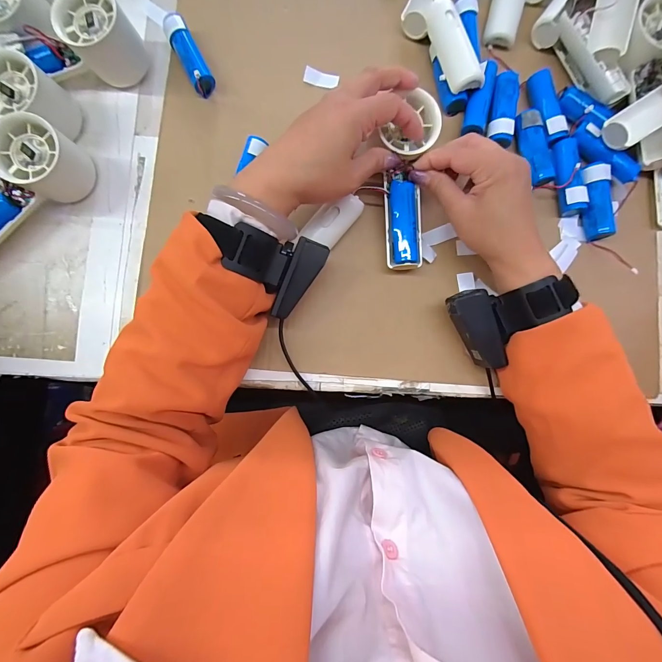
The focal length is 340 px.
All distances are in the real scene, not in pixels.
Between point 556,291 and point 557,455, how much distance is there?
0.135 metres

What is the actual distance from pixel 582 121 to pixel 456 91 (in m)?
0.132

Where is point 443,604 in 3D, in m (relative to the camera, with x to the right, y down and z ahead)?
(0.064, 0.156, 0.197)

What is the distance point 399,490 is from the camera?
243 millimetres

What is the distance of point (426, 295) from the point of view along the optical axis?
32.6 cm

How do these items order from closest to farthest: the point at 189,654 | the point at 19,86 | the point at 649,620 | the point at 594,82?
the point at 189,654
the point at 649,620
the point at 19,86
the point at 594,82

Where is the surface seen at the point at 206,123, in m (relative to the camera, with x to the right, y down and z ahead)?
(-0.125, -0.209, 0.330)

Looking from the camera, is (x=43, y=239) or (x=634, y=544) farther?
(x=43, y=239)

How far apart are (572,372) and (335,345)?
0.193 m

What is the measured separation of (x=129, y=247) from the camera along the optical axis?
320mm

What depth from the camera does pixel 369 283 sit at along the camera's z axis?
12.84 inches

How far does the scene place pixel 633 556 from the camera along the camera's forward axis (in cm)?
22.2

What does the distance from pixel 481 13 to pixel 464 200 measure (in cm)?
24.9

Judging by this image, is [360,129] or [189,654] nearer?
[189,654]

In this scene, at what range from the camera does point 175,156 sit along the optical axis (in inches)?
12.87

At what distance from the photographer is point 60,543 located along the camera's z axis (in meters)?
0.175

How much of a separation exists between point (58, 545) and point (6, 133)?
0.312 m

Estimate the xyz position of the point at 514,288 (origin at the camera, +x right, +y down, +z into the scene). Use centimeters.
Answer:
(15.1, -3.5, 27.7)

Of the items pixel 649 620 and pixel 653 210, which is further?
pixel 653 210

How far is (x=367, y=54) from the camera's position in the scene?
0.345 m

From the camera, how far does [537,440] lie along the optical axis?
29.3cm

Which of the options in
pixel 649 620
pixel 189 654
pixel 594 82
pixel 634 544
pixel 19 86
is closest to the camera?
pixel 189 654

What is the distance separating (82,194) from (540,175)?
0.437 m
